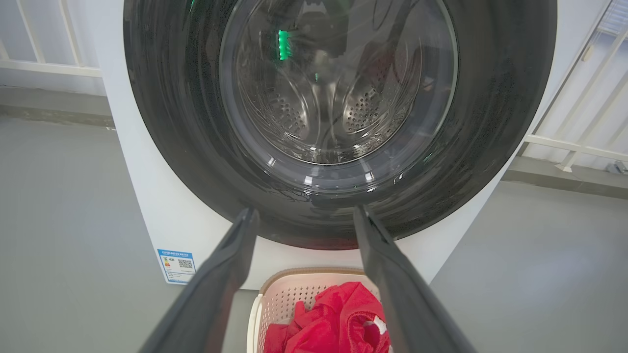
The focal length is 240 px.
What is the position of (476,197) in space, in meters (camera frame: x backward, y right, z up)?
(-0.391, 0.267, -0.041)

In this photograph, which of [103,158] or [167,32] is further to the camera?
[103,158]

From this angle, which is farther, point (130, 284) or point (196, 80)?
point (130, 284)

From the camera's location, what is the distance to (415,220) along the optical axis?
0.360 m

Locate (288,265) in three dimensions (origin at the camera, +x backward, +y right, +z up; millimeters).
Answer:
(-470, -48, -183)

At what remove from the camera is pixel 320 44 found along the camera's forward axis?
28.9 cm

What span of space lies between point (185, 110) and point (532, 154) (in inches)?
65.57

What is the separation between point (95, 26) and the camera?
223mm

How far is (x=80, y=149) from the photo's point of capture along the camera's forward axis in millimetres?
813

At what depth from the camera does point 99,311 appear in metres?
0.440

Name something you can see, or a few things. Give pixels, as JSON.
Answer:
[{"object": "steel drum", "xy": [334, 108]}]

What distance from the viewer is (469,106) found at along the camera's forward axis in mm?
284

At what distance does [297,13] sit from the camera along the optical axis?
0.868 ft

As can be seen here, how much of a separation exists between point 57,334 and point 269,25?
2.030 ft

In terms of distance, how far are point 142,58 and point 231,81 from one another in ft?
0.307

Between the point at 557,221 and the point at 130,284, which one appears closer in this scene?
the point at 130,284

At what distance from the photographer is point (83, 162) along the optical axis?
761 millimetres

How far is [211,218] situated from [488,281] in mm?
727
